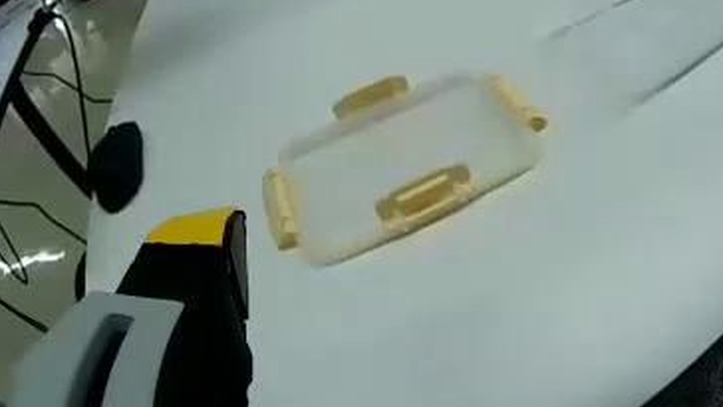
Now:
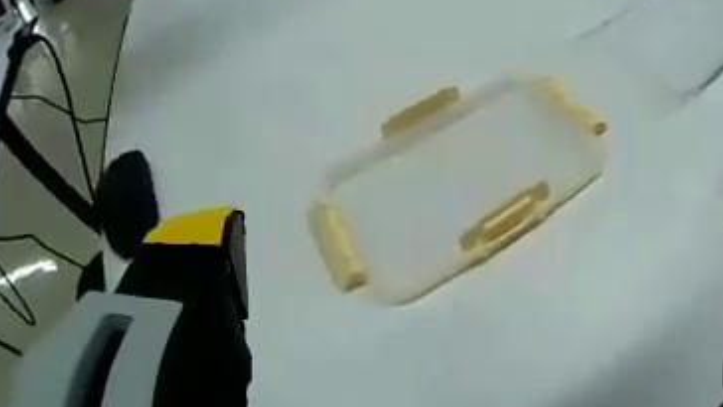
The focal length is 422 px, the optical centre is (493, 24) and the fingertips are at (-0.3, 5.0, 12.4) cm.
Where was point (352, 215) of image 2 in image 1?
[297, 185]
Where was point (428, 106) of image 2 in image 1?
[375, 92]
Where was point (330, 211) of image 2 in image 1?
[278, 178]
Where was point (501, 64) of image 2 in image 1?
[459, 61]
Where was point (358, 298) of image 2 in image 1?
[291, 257]
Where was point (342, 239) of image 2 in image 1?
[284, 204]
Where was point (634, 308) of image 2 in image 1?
[545, 295]
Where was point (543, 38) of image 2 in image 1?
[504, 40]
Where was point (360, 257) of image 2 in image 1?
[297, 221]
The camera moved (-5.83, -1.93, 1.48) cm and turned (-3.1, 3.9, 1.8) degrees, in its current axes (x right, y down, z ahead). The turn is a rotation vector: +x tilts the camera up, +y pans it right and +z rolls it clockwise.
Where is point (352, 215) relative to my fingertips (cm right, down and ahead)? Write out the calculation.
Match in image 1: (297, 185)
Lens distortion: too large to triangulate
Depth by eye ≈ 24.1 cm
Right of the camera ≈ -9.1 cm
Down from the camera ≈ 12.3 cm
From the fingertips = (right, down, depth) - fingertips = (-9.1, 12.3, 24.1) - (-0.3, 5.0, 12.4) = (-8.8, 7.3, 11.7) cm
Between the fingers? no
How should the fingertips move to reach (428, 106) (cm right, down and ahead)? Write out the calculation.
Match in image 1: (375, 92)
Lens distortion: small
Without the rotation = (375, 92) rotated by (3.1, -3.9, -1.8) degrees = (346, 74)
Disparity in x = 346 - 428 = -82 px
Pixels from centre = 346 - 493 = -147 px
Depth = (focal length * move right - pixels from centre * move ahead) / disparity = (422 * (-5.83) - (-147) * 1.48) / (-82) = (-2460.26 - (-217.56)) / (-82) = -2242.7 / (-82) = 27.3 cm
Right of the camera = (x - centre x) * depth / focal length = (428 - 493) * 27.3 / 422 = -4.2 cm
Down from the camera = (y - centre y) * depth / focal length = (106 - 24) * 27.3 / 422 = 5.3 cm
From the fingertips = (right, down, depth) - fingertips = (-4.2, 5.3, 27.3) - (-0.3, 5.0, 12.4) = (-3.9, 0.3, 14.9) cm
Between the fingers? no
